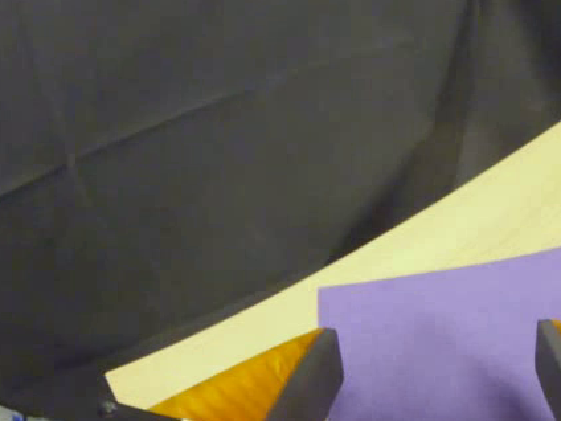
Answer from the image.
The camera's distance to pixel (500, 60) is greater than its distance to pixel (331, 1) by 20.2 cm.
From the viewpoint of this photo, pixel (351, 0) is 65.7 cm away.
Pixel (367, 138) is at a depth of 82.1 cm.
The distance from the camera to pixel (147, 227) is 69.1 cm.
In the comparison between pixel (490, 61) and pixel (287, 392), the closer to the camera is pixel (287, 392).
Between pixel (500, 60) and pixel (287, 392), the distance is 100.5 cm.
